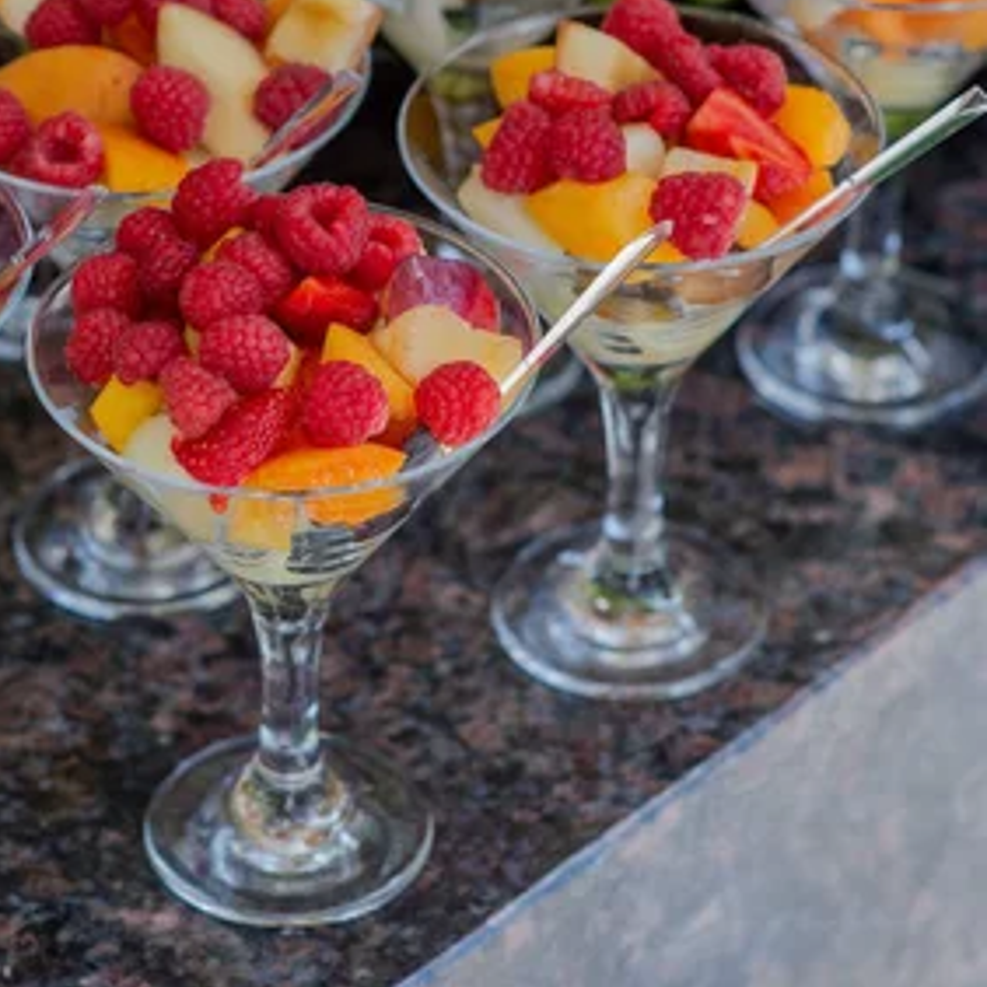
Can u tell how long the glass base near [288, 859] is
[cm] Just the number.
=> 6.7
Let me know the depth of the red raspberry near [239, 439]. [cm] Just the number.
=> 94.8
Longest side of the red raspberry near [239, 439] — how long? [cm] Just the number.
=> 2.6
For this image, determine the depth of the glass base near [288, 859]. [cm] Just the number.
=> 105.9
Check the length of the martini glass near [288, 582]. [cm] Just the number.
=> 16.6
